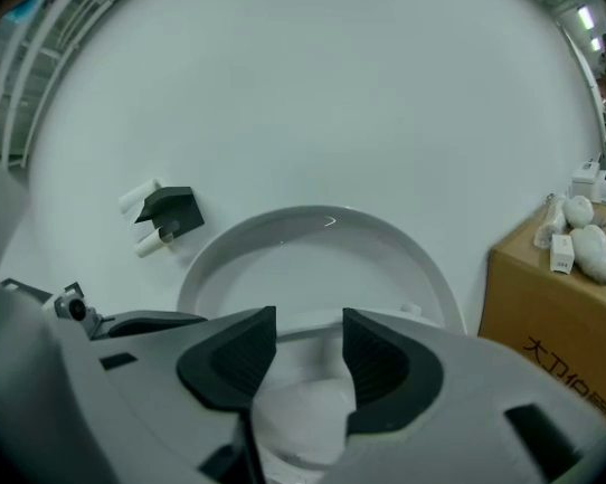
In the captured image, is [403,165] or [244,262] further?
[403,165]

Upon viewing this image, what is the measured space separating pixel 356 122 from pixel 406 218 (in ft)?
0.783

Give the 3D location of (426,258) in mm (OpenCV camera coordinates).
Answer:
(128, 20, 152)

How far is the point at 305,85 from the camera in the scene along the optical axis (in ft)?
0.889

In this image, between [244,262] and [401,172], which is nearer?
[244,262]

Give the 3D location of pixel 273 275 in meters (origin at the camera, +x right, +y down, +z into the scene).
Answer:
(-0.034, 0.039, 0.193)

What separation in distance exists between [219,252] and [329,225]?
122mm

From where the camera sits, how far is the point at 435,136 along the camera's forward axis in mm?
282

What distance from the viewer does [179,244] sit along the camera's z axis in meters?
0.393

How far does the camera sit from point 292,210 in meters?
0.163

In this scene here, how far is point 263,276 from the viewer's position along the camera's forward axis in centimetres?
19.3

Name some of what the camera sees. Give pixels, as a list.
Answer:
- bowl [300, 421]

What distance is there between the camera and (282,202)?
0.348m

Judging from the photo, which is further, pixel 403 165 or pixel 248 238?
pixel 403 165

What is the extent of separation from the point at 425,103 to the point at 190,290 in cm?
56.4

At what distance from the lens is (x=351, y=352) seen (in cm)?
9.8

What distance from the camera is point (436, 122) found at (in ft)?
0.888

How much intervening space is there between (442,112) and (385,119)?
166 millimetres
